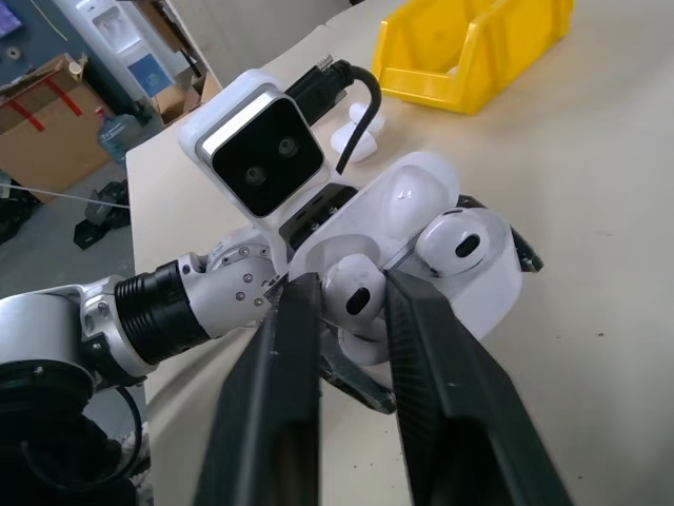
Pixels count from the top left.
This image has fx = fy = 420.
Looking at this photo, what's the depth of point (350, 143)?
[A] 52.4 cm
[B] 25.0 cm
[B]
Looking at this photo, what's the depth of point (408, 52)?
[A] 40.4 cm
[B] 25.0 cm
[A]
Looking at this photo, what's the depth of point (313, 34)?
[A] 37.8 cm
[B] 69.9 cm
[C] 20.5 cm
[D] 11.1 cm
[B]
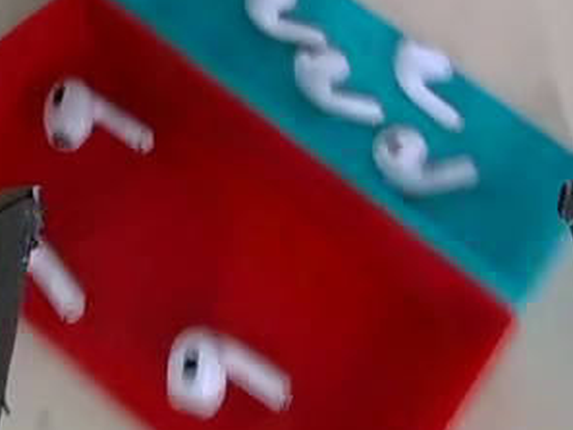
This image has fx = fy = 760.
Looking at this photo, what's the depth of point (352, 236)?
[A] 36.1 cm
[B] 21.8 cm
[B]
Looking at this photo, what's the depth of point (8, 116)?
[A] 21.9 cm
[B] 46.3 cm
[A]
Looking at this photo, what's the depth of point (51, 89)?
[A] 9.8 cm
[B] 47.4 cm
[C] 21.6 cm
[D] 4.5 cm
[C]
